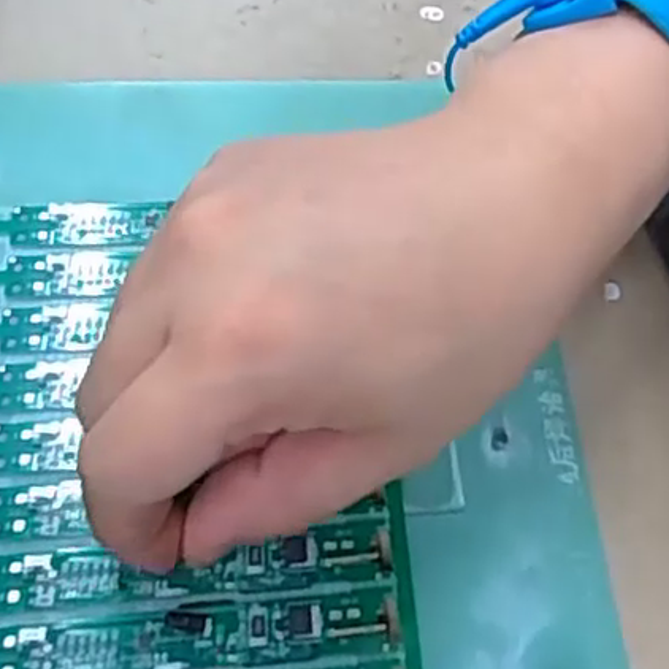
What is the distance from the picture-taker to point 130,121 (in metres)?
0.316

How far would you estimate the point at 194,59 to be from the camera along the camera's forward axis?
35.9cm

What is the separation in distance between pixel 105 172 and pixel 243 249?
11.8 cm

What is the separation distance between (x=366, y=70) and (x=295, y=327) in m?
0.179

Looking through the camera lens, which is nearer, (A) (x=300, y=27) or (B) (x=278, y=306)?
(B) (x=278, y=306)

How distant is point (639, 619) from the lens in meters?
0.277

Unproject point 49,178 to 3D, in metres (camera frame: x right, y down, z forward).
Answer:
(-0.088, -0.049, 0.305)

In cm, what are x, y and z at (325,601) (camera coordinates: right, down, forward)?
(-0.2, 6.6, 26.7)

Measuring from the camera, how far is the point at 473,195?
221 millimetres

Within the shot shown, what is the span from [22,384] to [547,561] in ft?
0.494

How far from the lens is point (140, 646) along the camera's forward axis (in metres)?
0.258

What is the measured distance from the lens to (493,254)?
21.9cm

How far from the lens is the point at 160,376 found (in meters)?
0.210

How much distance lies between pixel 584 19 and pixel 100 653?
7.96 inches

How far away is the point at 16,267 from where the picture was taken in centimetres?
29.4

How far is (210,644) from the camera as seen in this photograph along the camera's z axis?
26.1 centimetres

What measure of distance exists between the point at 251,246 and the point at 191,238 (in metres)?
0.015

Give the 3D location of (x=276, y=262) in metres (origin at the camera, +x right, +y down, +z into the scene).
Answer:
(-0.012, -0.016, 0.205)
